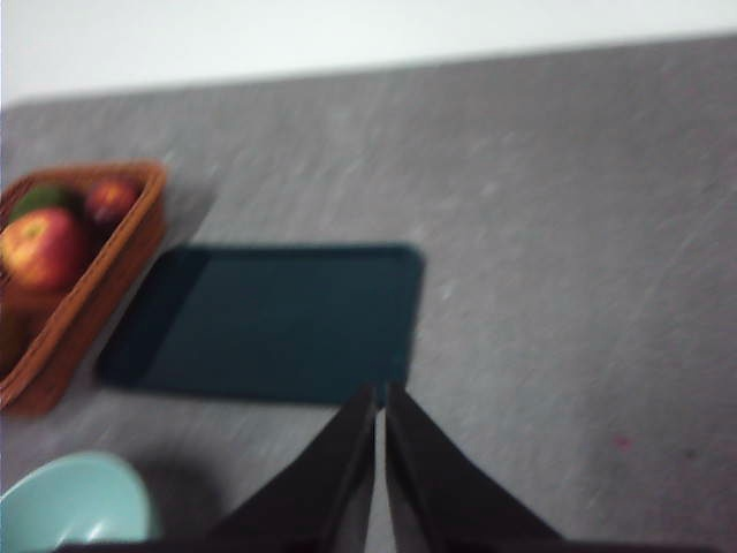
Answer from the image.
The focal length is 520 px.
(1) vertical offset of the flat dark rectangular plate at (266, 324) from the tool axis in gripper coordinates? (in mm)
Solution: Move 126 mm down.
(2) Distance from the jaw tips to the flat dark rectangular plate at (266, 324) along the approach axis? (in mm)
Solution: 291 mm from the fingertips.
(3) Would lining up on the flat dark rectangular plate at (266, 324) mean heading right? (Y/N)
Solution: N
